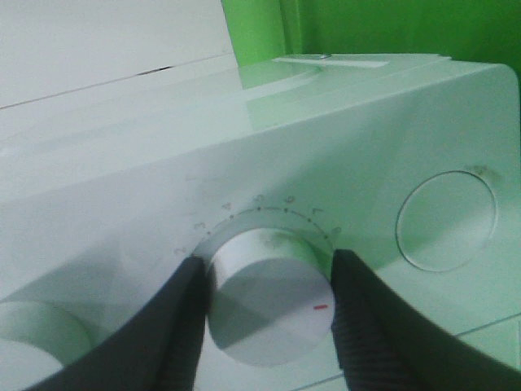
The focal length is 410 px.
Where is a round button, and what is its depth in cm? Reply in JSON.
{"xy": [446, 220], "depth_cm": 13.0}
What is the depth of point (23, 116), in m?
0.70
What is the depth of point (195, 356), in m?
0.11
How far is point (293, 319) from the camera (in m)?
0.11
